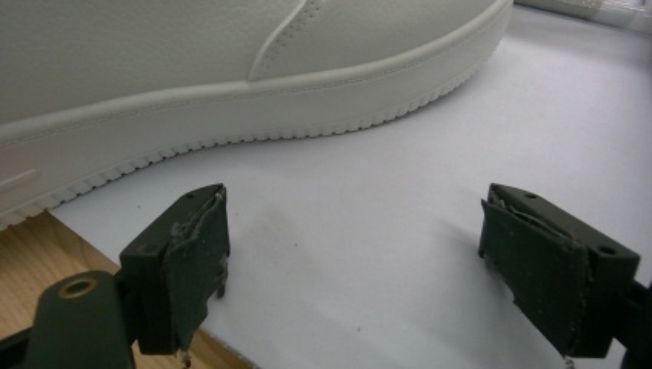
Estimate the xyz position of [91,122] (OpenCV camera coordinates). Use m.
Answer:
(-0.070, -0.018, 0.099)

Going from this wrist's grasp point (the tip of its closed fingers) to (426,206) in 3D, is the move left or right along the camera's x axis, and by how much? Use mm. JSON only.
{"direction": "right", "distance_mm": 26}

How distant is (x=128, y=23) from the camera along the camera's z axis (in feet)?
0.279

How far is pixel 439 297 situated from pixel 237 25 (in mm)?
96

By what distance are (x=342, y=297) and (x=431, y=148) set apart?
6.9 cm

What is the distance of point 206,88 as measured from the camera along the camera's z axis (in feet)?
0.343

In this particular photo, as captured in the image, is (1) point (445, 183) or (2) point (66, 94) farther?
(1) point (445, 183)

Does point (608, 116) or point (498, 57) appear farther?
point (498, 57)

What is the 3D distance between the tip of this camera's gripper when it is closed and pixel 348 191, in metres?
0.007

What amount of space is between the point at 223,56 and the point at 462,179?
90 mm

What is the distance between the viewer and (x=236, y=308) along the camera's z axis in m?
0.093

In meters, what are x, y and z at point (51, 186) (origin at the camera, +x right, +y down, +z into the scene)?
(-0.090, 0.001, 0.109)

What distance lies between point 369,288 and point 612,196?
0.306 ft

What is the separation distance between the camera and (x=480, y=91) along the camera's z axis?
152mm

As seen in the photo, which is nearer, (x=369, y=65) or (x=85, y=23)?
(x=85, y=23)

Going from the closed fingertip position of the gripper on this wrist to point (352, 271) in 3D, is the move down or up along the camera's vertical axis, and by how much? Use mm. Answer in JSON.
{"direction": "down", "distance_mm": 19}

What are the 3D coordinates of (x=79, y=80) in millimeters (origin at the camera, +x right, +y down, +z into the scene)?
(-67, -28, 90)

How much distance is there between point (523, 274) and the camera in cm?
7.2

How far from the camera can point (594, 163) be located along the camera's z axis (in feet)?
0.410

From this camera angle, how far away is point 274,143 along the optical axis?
132mm

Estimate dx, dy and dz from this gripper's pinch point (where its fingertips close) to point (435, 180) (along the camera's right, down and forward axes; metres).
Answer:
(0.031, -0.008, 0.008)

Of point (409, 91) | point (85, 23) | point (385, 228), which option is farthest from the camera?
point (409, 91)

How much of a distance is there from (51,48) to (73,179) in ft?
0.150

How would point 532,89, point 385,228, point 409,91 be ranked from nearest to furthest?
point 385,228 < point 409,91 < point 532,89

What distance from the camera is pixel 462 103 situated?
146 mm

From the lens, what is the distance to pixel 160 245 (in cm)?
6.1

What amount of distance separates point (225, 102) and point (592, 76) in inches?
6.71
